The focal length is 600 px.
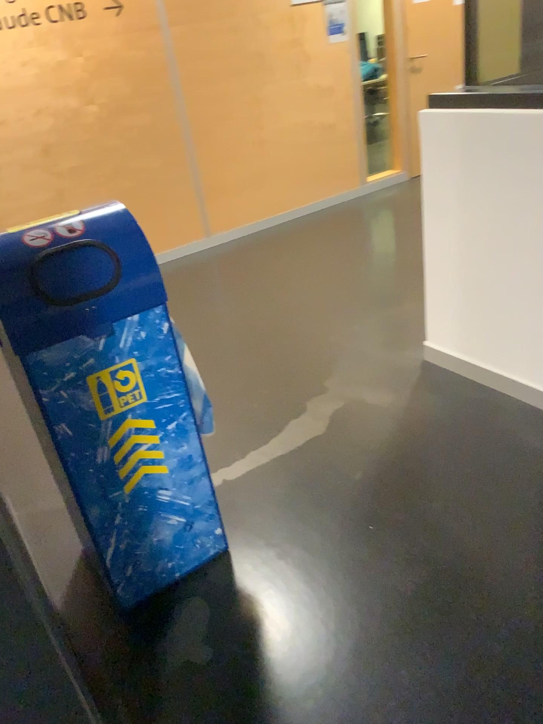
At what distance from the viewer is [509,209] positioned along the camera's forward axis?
206 centimetres

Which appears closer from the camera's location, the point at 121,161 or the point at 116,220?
the point at 116,220

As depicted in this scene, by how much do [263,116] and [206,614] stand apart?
412 centimetres

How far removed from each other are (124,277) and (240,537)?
0.94 metres

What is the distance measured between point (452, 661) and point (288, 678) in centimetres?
40

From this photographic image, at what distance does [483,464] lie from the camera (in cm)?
205

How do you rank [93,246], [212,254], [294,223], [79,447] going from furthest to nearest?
[294,223] → [212,254] → [79,447] → [93,246]

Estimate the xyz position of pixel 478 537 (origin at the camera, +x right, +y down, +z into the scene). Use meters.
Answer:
(0.61, 0.54, 1.77)

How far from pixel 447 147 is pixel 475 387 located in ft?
3.13

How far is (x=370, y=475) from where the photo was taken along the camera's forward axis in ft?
6.86

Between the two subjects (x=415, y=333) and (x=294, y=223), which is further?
(x=294, y=223)

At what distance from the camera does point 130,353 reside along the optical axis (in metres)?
1.51

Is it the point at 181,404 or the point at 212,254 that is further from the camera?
the point at 212,254

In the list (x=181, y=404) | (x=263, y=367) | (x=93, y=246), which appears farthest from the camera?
(x=263, y=367)

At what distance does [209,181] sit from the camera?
4.71 metres

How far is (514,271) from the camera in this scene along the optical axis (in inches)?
84.3

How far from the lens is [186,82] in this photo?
435cm

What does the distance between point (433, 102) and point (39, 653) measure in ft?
6.81

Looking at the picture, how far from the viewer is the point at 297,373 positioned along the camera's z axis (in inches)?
110

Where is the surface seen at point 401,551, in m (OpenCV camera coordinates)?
(0.39, 0.58, 1.77)

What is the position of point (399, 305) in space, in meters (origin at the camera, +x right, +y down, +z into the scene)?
(0.70, -0.27, 3.30)

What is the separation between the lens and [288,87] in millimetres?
4938

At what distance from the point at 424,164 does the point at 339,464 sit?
1177 mm
